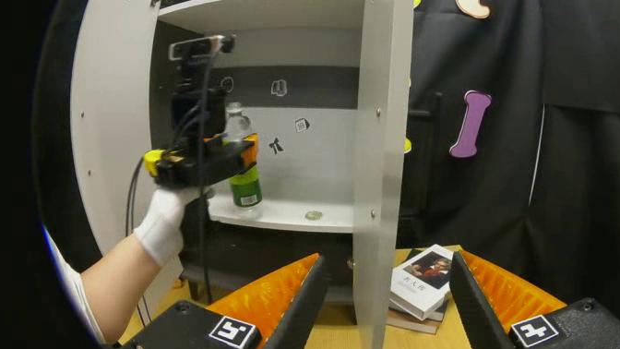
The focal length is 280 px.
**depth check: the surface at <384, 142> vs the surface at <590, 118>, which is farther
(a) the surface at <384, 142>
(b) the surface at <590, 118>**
b

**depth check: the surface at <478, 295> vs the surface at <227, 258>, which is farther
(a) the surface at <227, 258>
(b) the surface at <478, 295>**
a

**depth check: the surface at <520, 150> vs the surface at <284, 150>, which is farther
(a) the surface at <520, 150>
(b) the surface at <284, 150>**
a

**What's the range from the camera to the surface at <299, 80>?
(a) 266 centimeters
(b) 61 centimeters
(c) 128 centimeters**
b

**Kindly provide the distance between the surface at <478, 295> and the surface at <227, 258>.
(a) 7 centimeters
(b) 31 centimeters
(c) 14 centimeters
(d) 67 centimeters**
d

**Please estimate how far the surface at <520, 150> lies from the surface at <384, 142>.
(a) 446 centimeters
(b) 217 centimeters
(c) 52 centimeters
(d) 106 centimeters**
d

